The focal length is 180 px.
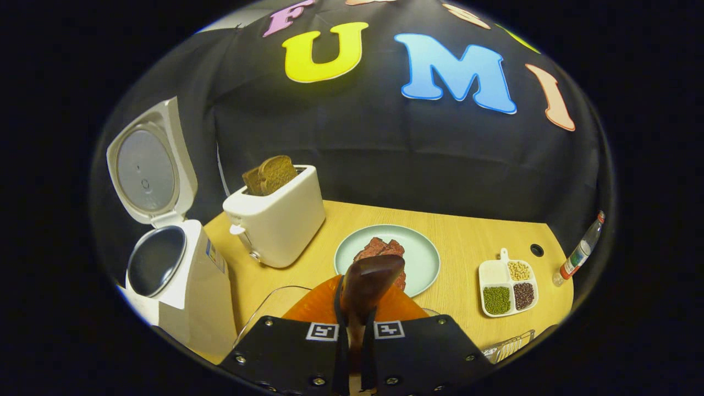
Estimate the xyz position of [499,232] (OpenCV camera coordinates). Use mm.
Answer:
(394, 94, 351)

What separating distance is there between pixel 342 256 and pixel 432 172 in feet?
1.13

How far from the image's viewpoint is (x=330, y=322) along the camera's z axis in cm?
7.4

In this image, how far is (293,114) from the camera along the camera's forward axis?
1.605ft

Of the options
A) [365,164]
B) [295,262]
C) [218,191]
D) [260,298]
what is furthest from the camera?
[218,191]

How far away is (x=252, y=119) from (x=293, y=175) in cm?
40.6

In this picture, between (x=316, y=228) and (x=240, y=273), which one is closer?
(x=240, y=273)

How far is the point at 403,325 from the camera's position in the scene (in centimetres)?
6.3

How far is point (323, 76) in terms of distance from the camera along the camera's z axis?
15.95 inches

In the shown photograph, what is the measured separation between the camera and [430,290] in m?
0.26

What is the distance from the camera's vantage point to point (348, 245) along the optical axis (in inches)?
14.22

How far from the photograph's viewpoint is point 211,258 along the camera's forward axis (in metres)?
0.23

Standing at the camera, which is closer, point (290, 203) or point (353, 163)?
point (290, 203)

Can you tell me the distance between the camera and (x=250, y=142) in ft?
1.85

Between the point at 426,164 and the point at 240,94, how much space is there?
0.73 metres

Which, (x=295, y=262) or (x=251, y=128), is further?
(x=251, y=128)

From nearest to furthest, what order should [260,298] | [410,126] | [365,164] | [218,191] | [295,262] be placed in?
1. [260,298]
2. [295,262]
3. [410,126]
4. [365,164]
5. [218,191]

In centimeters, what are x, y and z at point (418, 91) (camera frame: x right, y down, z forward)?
(17.3, -33.6, 36.2)

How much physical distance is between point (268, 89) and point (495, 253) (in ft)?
2.88

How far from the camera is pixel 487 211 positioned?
0.44 metres

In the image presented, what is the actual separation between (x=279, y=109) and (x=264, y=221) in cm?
46.7

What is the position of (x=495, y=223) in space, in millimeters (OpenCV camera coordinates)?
(414, 72, 387)
